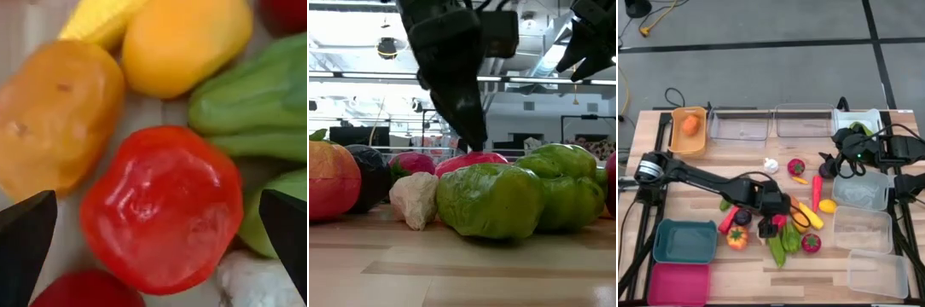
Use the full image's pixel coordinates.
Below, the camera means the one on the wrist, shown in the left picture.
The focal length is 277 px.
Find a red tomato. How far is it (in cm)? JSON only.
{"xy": [160, 205], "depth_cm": 11.6}
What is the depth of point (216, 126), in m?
0.139
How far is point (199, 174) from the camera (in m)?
0.115
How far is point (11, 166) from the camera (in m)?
0.127
